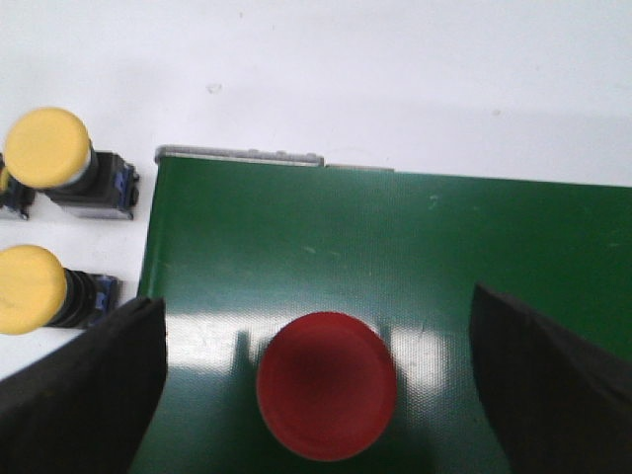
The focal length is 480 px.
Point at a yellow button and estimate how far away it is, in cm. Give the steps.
Location: (32, 272)
Opposite edges: (33, 246), (33, 329)
Size in pixels = 329 − 246 = 83 px
True size ≈ 3.5 cm
Distance from the camera = focal length × true size ÷ size in pixels = 480 × 3.5 ÷ 83 = 20.2 cm
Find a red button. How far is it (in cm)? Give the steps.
Location: (326, 377)
Opposite edges: (257, 386), (395, 386)
Size in pixels = 395 − 257 = 138 px
True size ≈ 4.1 cm
Distance from the camera = focal length × true size ÷ size in pixels = 480 × 4.1 ÷ 138 = 14.3 cm
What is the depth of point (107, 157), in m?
0.255
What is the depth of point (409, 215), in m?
0.219
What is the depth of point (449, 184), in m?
0.223
